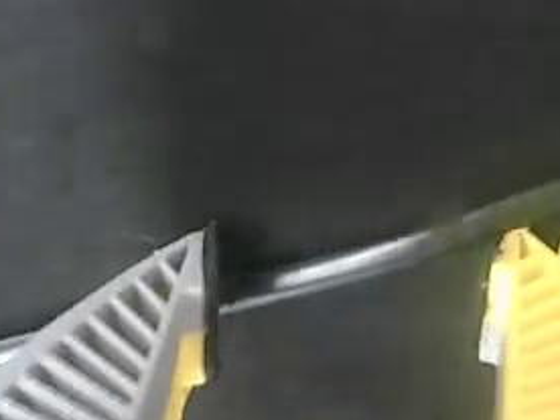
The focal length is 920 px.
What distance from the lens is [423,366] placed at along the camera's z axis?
5.28 inches

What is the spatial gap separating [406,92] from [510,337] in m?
0.033

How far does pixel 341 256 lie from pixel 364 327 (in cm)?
1.2

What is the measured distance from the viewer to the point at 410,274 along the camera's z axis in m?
0.127

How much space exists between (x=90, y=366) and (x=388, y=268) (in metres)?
0.044

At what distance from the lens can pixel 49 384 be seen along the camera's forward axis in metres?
0.099

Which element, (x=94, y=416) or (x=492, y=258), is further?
(x=492, y=258)

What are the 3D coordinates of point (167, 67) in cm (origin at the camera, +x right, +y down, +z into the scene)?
(-1.4, -1.8, 11.5)

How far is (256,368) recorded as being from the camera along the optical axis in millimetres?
134

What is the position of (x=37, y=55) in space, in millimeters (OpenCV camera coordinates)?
(-30, -19, 114)

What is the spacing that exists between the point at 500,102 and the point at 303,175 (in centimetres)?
2.7

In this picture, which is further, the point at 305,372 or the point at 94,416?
the point at 305,372

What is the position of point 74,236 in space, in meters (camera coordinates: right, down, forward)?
(-0.027, 0.003, 0.125)

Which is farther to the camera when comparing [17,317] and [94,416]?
[17,317]

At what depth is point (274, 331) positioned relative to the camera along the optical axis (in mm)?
131

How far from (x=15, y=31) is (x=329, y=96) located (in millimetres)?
40

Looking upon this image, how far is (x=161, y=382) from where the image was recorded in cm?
10.2

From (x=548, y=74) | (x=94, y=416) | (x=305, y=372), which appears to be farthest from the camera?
(x=305, y=372)

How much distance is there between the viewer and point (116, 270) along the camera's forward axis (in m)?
0.127

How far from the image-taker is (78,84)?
0.380ft

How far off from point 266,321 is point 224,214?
0.018 metres

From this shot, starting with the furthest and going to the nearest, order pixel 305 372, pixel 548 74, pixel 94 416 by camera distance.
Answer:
pixel 305 372 → pixel 548 74 → pixel 94 416

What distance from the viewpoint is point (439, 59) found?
0.114 metres
